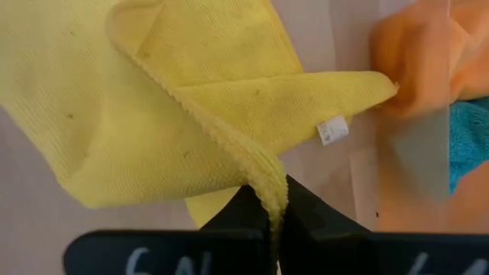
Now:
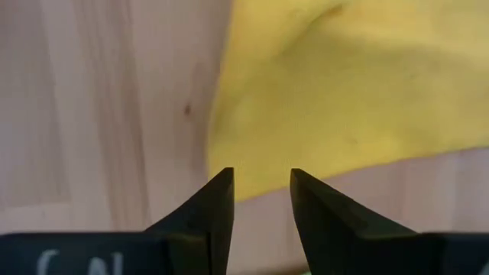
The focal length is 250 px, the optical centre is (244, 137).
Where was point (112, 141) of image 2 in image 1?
out of view
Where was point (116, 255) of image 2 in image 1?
on the gripper
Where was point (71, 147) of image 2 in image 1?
out of view
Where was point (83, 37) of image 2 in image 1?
out of view
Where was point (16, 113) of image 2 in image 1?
out of view
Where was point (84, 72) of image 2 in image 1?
out of view
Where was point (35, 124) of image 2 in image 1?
out of view
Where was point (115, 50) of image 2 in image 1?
out of view
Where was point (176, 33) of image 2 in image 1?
out of view
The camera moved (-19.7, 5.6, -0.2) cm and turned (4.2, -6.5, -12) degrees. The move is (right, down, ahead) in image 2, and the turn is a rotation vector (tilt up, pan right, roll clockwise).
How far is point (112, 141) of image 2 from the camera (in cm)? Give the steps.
Same point in image 1: out of view, so can't triangulate
Depth ≈ 15.4 cm
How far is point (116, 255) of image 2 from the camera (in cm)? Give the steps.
Same point in image 1: it moves with the camera, so can't triangulate
Depth ≈ 3.6 cm
